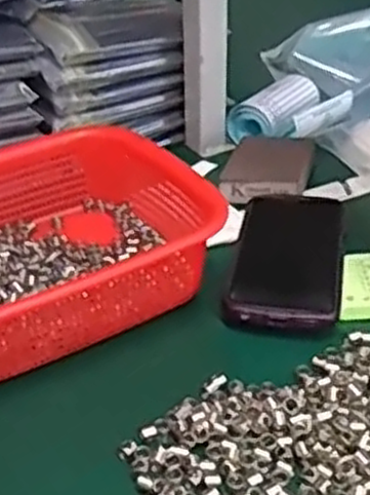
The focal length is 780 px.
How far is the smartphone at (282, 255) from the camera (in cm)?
59.0
